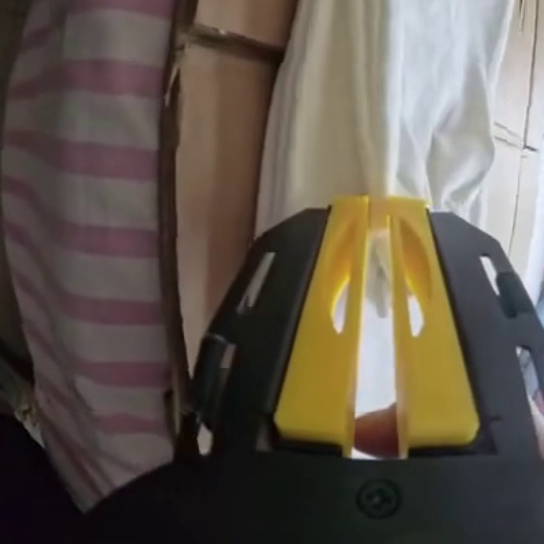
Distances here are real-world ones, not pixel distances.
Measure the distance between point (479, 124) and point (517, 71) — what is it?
45.7 centimetres

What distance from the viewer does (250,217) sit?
0.246 metres

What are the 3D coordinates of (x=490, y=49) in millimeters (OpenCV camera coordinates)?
(267, -279, 374)

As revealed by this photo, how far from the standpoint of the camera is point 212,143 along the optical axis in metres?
0.210

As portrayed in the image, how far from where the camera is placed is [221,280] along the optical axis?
0.805 feet

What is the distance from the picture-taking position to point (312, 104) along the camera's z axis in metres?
0.212

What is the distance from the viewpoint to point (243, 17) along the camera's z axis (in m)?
0.185

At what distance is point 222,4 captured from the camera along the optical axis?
0.571 feet

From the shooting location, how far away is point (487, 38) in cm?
36.6

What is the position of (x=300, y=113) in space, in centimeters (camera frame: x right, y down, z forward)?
(1.4, -9.1, 21.0)

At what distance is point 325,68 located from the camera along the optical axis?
0.208 meters

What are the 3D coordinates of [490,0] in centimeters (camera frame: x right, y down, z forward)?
(25.5, -33.3, 33.8)

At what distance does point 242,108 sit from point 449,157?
25.5 cm

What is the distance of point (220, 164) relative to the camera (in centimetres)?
21.9
